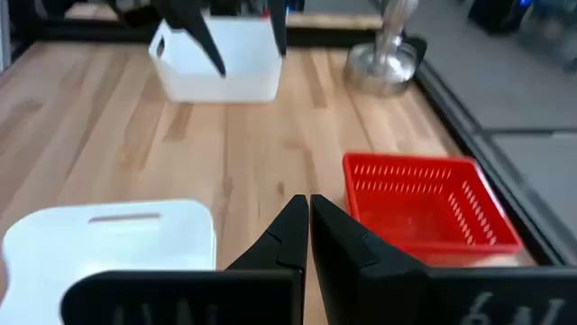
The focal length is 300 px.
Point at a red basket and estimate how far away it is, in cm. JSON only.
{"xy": [421, 199], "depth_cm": 36.8}
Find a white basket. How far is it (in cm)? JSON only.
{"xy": [243, 36], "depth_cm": 53.0}
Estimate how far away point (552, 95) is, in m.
2.26
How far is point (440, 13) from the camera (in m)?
3.32
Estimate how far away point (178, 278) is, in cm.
3.5
